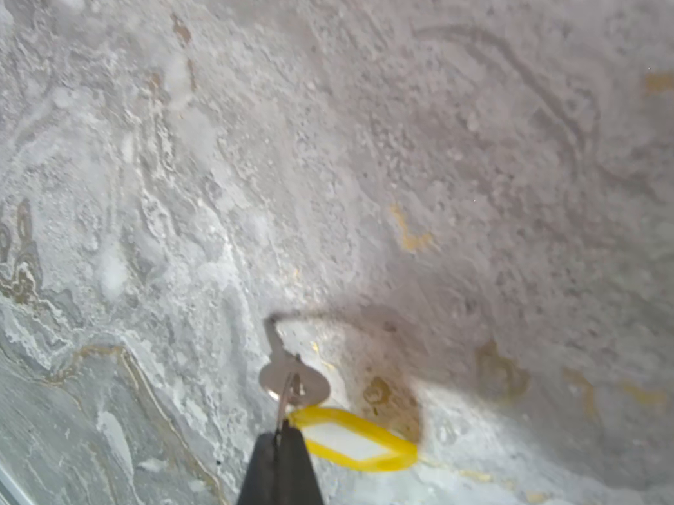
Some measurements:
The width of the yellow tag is 1.5 centimeters.
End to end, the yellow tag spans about 3.8 centimeters.
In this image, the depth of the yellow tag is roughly 12.5 centimeters.
